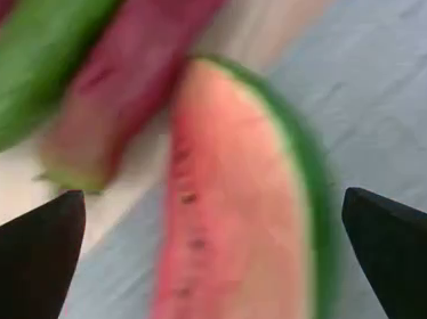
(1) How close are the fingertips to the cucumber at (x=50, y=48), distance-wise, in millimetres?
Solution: 86 millimetres.
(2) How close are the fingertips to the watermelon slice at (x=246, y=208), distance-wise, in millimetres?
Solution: 13 millimetres.
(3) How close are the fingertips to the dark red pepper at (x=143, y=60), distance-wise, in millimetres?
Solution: 58 millimetres.
